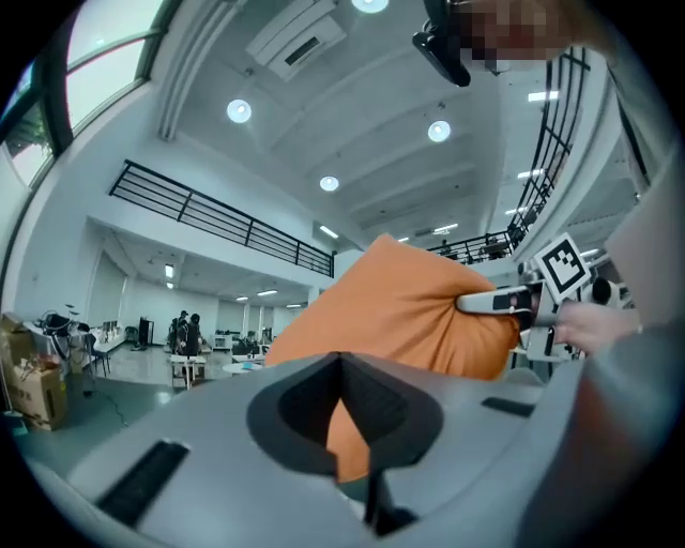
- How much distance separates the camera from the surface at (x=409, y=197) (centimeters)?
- 613.2cm
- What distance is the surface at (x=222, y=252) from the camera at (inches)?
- 108.3in
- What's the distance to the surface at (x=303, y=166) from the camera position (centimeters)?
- 470.0cm
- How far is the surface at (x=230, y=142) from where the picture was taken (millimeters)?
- 2998mm
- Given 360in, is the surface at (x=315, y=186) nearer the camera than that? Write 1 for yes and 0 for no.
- 1
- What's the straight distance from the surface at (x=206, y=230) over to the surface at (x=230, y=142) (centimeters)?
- 258.3cm
